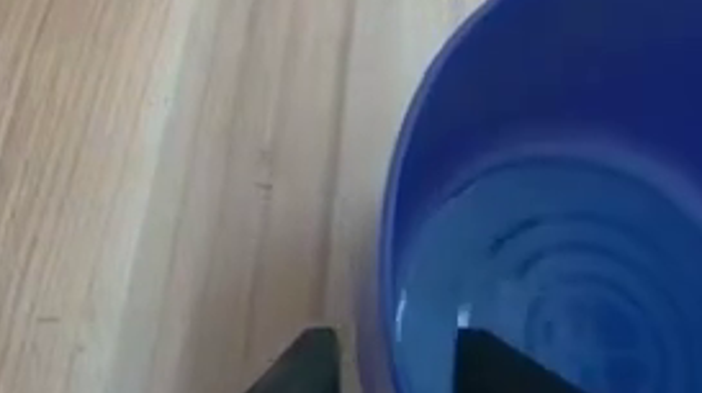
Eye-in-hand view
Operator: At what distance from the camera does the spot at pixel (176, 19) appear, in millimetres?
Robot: 155 millimetres
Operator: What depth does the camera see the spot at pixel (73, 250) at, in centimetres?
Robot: 12.9 centimetres
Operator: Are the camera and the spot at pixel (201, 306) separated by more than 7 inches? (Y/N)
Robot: N
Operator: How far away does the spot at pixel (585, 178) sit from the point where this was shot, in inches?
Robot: 6.4 inches
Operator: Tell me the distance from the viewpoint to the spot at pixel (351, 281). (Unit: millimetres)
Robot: 149 millimetres
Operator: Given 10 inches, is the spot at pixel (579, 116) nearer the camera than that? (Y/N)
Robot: Y
